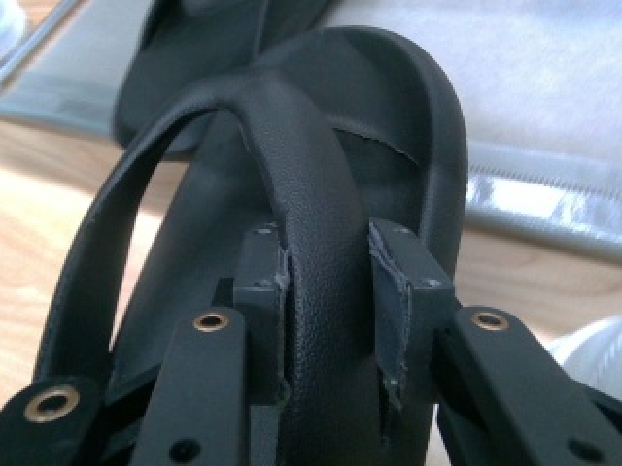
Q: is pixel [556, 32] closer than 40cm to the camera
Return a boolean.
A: true
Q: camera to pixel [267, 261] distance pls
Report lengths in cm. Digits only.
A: 8.1
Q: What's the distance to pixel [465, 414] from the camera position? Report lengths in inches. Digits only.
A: 2.5
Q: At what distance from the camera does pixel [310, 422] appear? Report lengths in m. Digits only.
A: 0.078
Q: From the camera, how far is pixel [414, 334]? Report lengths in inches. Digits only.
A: 2.9
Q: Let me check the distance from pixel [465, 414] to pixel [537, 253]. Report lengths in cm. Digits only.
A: 14.0
